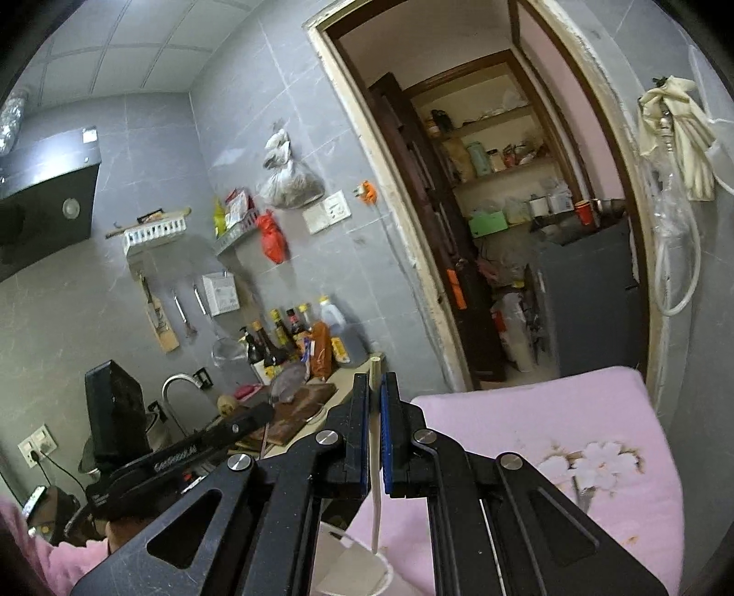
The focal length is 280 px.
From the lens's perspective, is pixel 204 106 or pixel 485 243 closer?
pixel 204 106

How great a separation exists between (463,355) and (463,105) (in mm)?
1793

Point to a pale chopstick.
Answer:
[376,463]

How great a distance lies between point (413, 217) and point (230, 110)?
933mm

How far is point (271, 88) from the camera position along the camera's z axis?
30.03 inches

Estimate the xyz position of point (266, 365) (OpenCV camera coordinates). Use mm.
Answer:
(-382, 209, 987)

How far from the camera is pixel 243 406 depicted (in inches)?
34.94

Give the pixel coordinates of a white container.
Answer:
(357, 568)

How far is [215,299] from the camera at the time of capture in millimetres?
973

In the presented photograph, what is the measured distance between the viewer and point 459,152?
5.550 ft

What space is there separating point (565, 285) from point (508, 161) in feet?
3.74

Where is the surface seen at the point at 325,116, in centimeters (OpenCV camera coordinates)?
(-13.7, -61.0, 73.5)

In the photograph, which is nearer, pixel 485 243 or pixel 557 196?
pixel 557 196

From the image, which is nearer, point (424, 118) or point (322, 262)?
point (322, 262)

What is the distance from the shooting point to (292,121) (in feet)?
2.58

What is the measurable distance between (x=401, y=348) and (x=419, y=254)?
325mm

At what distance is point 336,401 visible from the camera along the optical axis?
768 mm

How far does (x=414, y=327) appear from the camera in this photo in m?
0.89

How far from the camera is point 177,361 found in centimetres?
84.6
